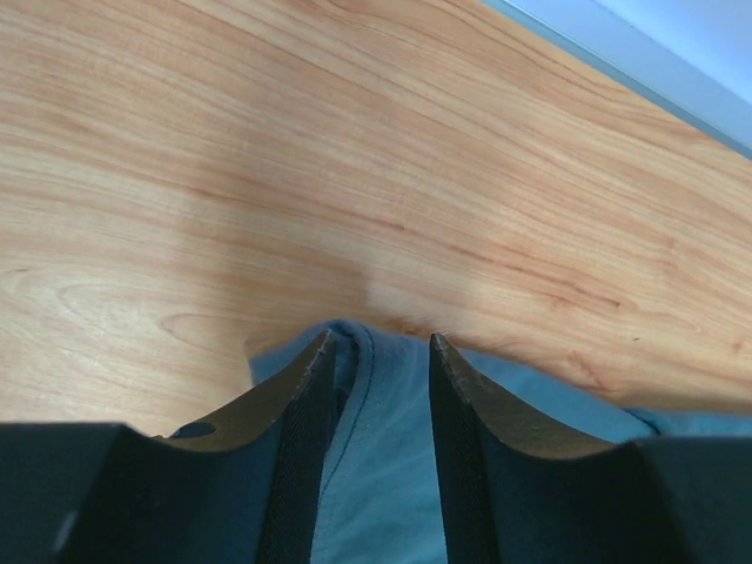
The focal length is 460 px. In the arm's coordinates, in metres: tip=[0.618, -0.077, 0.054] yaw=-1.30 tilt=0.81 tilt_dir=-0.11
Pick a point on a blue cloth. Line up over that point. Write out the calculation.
Blue cloth: at (382, 457)
Where the gripper would land: (360, 334)
Error right in the picture ~ 0.012 m
Error up in the picture ~ -0.054 m
Picture right, in the arm's axes = (cos(yaw), sin(yaw)) = (cos(-1.30), sin(-1.30)) = (0.267, -0.964)
Picture up, in the arm's axes = (-sin(yaw), cos(yaw)) = (0.964, 0.267)
Move = error right * picture right + error up * picture up = 0.012 * (0.267, -0.964) + (-0.054) * (0.964, 0.267) = (-0.049, -0.026) m
Target = tip + move = (0.618, -0.077) + (-0.049, -0.026) = (0.569, -0.103) m
Length of the move = sqrt((-0.049)**2 + (-0.026)**2) = 0.055 m
Lined up before the move (within 0.02 m)? 0.055 >= 0.02, so no
